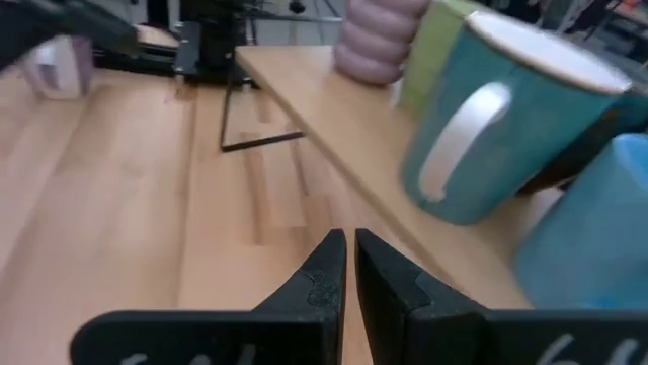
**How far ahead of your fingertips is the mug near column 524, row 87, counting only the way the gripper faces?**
around 0.076 m

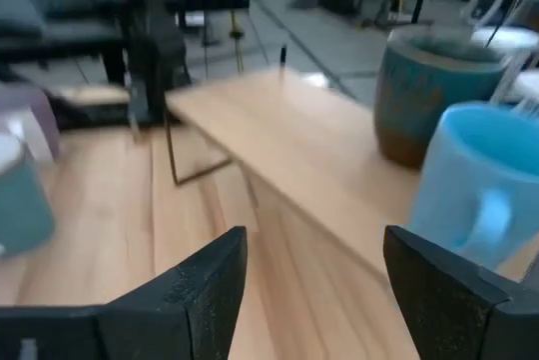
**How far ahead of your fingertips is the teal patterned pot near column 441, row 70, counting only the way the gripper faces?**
around 0.161 m

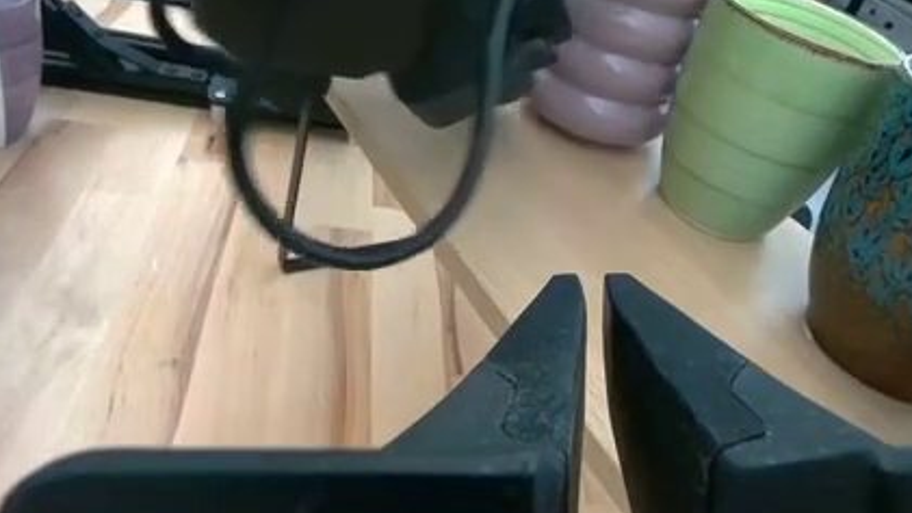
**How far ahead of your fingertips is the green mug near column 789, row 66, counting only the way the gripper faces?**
around 0.177 m

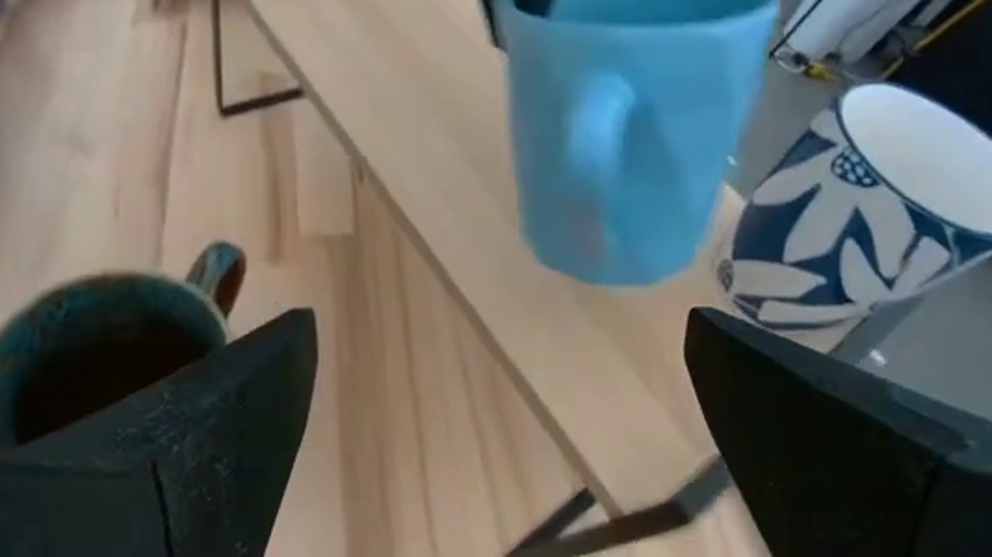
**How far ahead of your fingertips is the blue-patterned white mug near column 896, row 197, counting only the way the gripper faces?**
around 0.114 m

